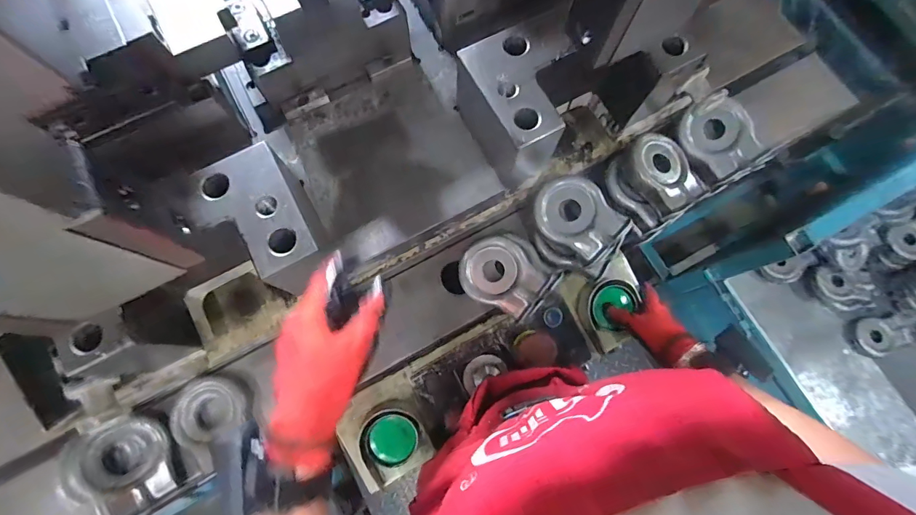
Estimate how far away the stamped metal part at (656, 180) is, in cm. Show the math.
Endpoints: (611, 200), (683, 151)
Real size ≈ 12.8 cm
Size in pixels = √((683 - 611)² + (200 - 151)²) = 87 px
Focal length ≈ 410 px
Depth = focal length · real size / size in pixels = 410 · 12.8 / 87 = 60.3 cm
